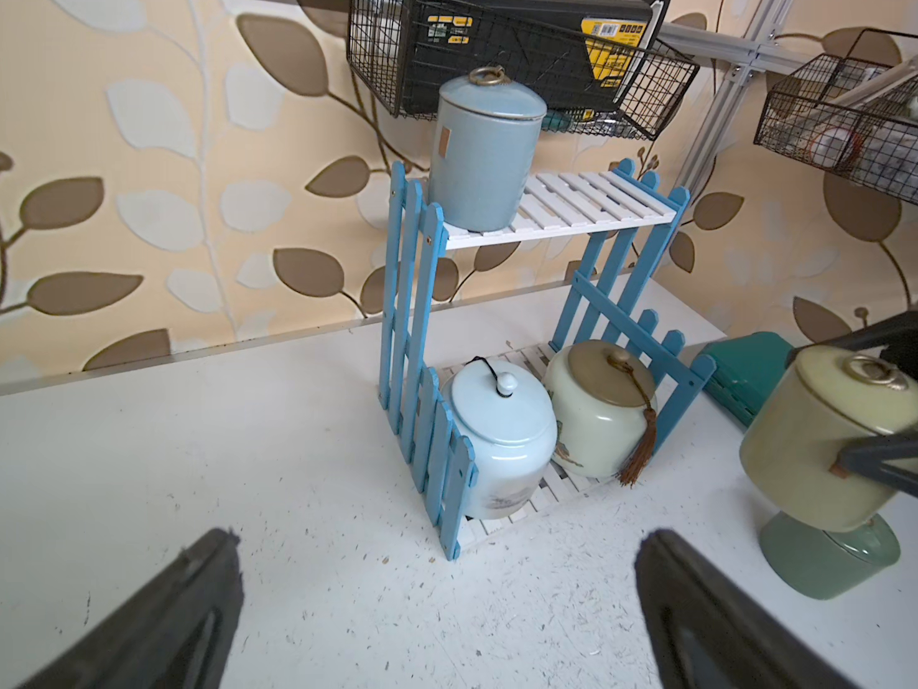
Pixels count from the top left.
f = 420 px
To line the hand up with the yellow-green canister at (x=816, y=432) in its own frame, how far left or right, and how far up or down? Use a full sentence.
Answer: The alignment correction needed for the yellow-green canister at (x=816, y=432) in the end effector's frame is 227 mm right and 87 mm down.
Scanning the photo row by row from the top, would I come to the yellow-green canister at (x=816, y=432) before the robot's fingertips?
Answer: Yes.
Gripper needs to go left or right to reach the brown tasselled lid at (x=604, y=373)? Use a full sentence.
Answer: The lateral correction needed for the brown tasselled lid at (x=604, y=373) is to the right.
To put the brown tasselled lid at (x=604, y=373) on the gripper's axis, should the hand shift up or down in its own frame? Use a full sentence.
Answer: In the gripper frame, the vertical direction toward the brown tasselled lid at (x=604, y=373) is down.
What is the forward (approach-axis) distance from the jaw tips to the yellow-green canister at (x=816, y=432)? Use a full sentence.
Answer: In the gripper's forward direction, the gap from the tips to the yellow-green canister at (x=816, y=432) measures 133 mm.
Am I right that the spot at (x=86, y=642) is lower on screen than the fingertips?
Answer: Yes.
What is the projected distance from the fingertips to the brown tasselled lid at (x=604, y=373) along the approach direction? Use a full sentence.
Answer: The brown tasselled lid at (x=604, y=373) lies ahead of the gripper tips, along the gripper axis, by 316 mm.
